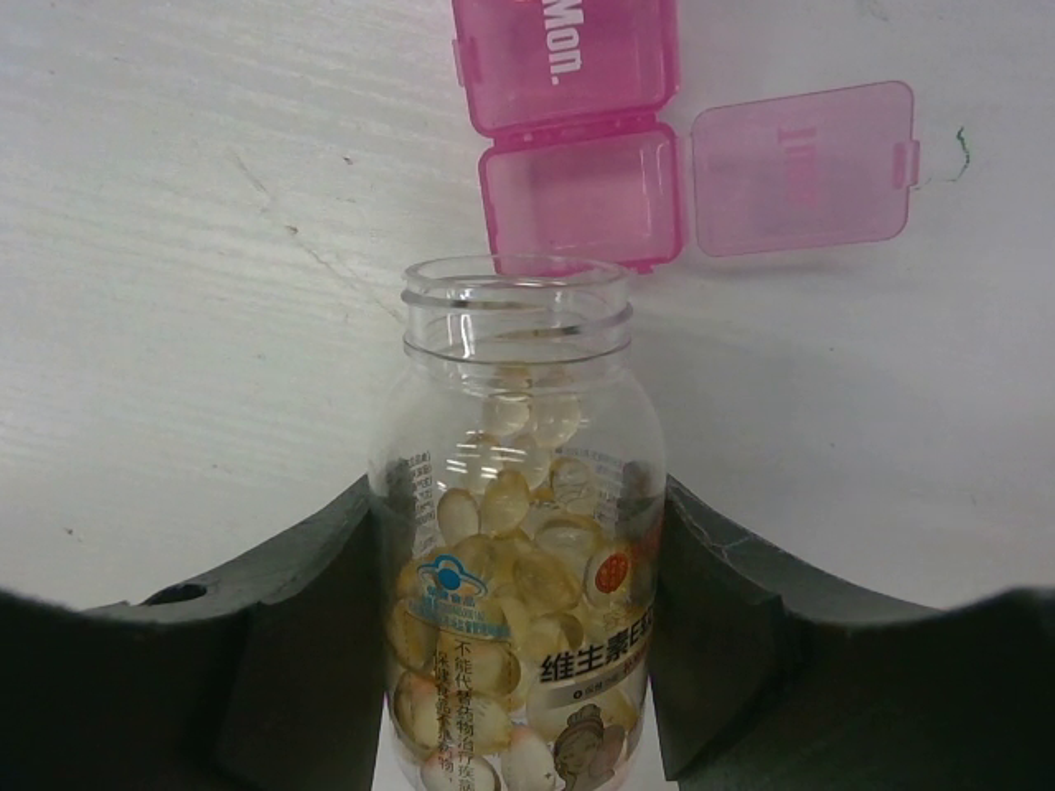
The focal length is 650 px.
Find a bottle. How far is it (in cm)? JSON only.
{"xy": [518, 468], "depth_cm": 9.6}
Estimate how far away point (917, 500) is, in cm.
17.0
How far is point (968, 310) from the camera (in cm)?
15.3
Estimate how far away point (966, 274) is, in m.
0.15
